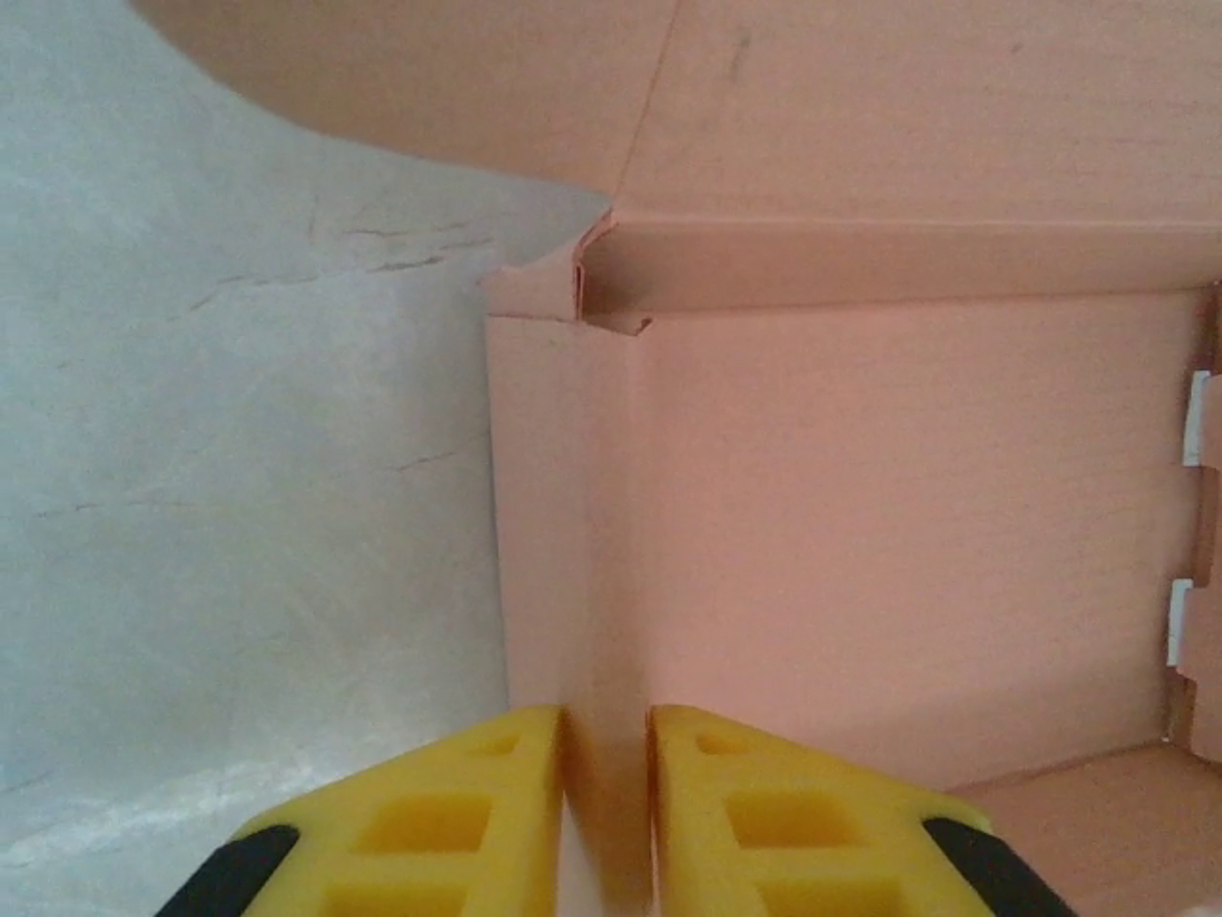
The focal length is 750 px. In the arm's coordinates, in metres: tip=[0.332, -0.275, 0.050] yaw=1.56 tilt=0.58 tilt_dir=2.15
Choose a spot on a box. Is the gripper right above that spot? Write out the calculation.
Box: at (846, 488)
Where the gripper would land: (606, 744)
Error right in the image ≈ 0.057 m
Error up in the image ≈ 0.025 m
Image right, in the arm's axes = (cos(yaw), sin(yaw)) = (cos(1.56), sin(1.56)) = (0.011, 1.000)
Image up, in the arm's axes = (-sin(yaw), cos(yaw)) = (-1.000, 0.011)
Move = error right × image right + error up × image up = 0.057 × (0.011, 1.000) + 0.025 × (-1.000, 0.011) = (-0.024, 0.057) m
Goal = tip + move = (0.332, -0.275) + (-0.024, 0.057) = (0.308, -0.218) m
Length of the move = √((-0.024)² + 0.057²) = 0.062 m
Lined up (within 0.02 m)? 0.062 ≥ 0.02, so no
